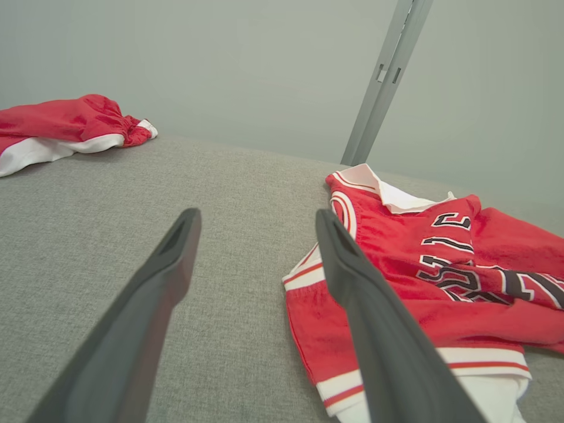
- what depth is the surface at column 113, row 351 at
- 0.058 m.
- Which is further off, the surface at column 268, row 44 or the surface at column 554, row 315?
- The surface at column 268, row 44.
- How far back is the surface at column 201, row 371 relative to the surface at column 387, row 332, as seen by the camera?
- 0.101 m.
